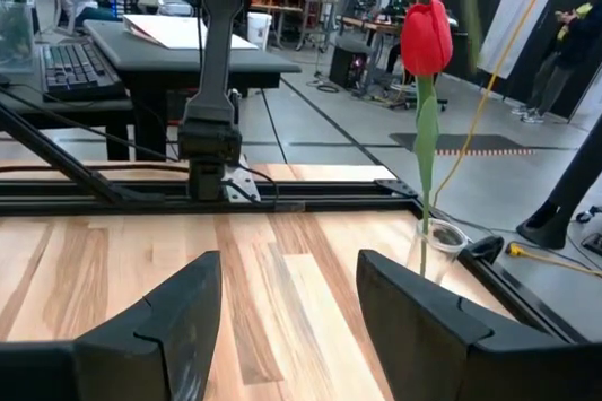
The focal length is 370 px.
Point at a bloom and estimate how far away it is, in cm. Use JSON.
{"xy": [427, 46], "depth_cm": 24.6}
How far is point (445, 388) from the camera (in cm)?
6.6
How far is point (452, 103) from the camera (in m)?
5.05
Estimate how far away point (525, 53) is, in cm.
500.0
